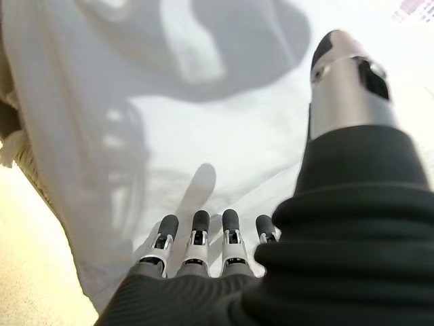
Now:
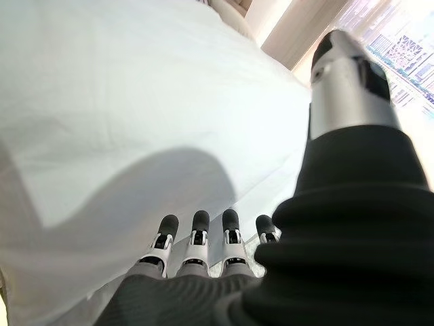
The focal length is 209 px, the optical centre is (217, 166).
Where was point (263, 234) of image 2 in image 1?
on the gripper
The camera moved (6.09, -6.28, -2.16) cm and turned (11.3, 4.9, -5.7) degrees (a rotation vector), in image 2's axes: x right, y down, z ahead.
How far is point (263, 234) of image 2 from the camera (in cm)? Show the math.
In image 1: it moves with the camera, so can't triangulate
Depth by eye ≈ 12.5 cm
